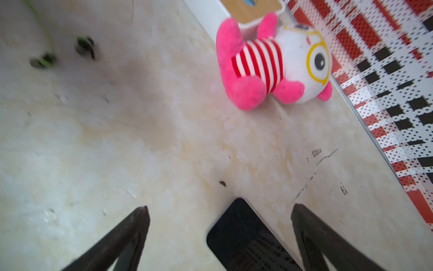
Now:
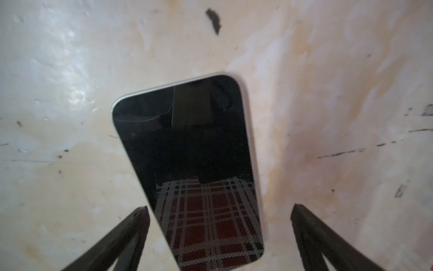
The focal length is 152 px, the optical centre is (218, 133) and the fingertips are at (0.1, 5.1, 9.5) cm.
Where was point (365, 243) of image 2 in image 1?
[361, 232]
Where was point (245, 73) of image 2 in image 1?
[241, 193]
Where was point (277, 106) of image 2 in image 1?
[259, 194]
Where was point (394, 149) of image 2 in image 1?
[318, 176]
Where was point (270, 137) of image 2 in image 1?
[265, 208]
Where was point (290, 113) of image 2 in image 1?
[266, 193]
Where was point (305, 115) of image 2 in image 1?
[272, 190]
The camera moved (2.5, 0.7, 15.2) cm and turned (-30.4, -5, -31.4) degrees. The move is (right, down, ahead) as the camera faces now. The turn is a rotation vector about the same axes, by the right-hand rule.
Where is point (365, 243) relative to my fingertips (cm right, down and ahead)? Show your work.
Same point in image 1: (361, 232)
Lens distortion: small, but non-square pixels can throw off triangulation
Depth ~ 18.3 cm
Right of the camera ~ 17.8 cm
Down from the camera ~ 12.4 cm
Offset = (right, down, depth) - fingertips = (17.8, 12.4, 18.3) - (0.1, 5.1, 9.5) = (17.7, 7.3, 8.8) cm
Between the fingers? no
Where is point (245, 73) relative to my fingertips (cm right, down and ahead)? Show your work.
Same point in image 1: (241, 193)
Lens distortion: small, but non-square pixels can throw off triangulation
Depth ~ 9.5 cm
Right of the camera ~ 1.7 cm
Down from the camera ~ -3.5 cm
Offset = (right, down, depth) - fingertips = (1.7, -3.5, 9.5) - (0.1, 5.1, 9.5) = (1.6, -8.6, 0.0) cm
Between the fingers? no
